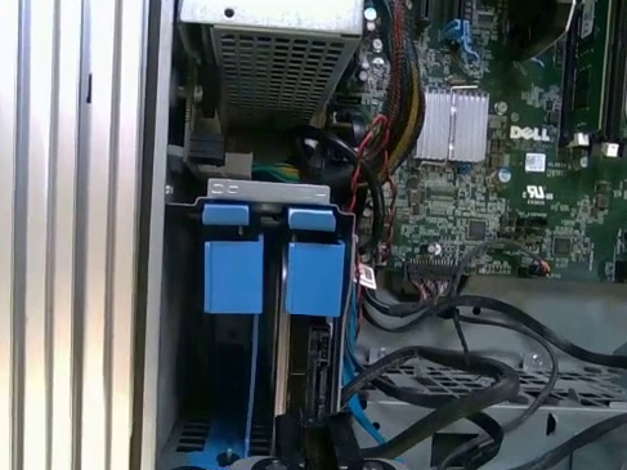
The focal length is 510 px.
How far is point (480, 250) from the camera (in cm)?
33.0
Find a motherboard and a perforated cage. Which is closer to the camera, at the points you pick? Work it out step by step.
Motherboard: pixel (538, 169), depth ≈ 32.8 cm
Perforated cage: pixel (281, 76), depth ≈ 21.8 cm
Compare the depths: 21.8 < 32.8
Closer to the camera: perforated cage
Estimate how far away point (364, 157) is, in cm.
26.3
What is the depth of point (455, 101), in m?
0.317
